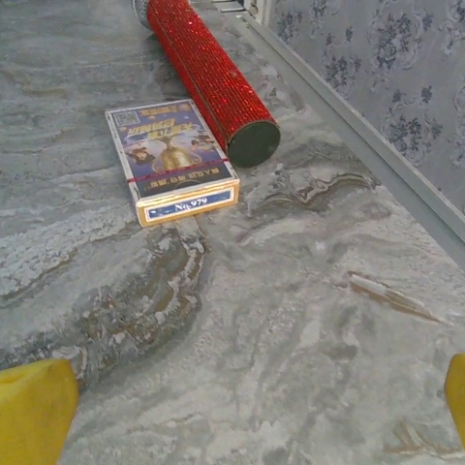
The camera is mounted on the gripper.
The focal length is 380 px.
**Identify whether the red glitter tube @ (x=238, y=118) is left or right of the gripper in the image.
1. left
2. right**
1.

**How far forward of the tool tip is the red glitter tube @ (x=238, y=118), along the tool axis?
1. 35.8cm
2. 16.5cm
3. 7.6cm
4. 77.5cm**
2.

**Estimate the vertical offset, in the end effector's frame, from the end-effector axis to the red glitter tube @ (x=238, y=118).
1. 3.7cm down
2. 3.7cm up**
2.

